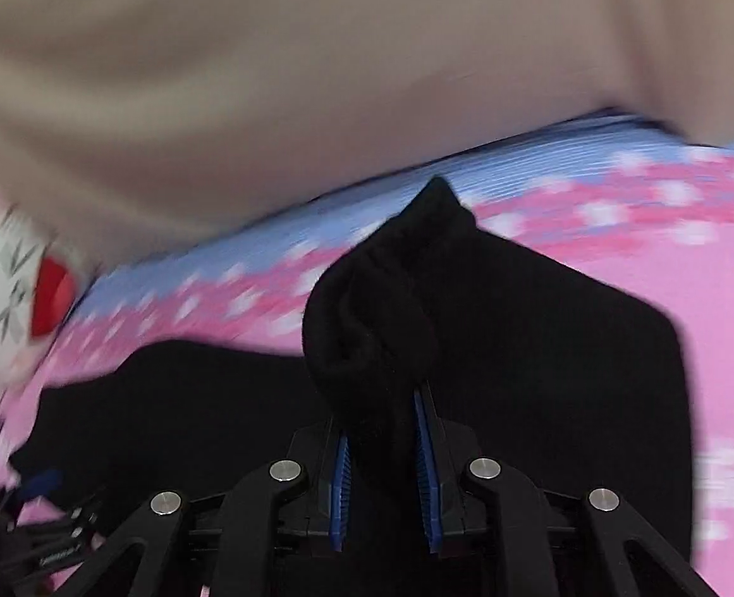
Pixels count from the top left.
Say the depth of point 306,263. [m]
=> ~0.429 m
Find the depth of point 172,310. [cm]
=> ~48.8 cm
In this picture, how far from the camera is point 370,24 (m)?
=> ~0.270 m
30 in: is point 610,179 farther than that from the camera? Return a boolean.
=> false
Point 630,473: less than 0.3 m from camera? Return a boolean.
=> true
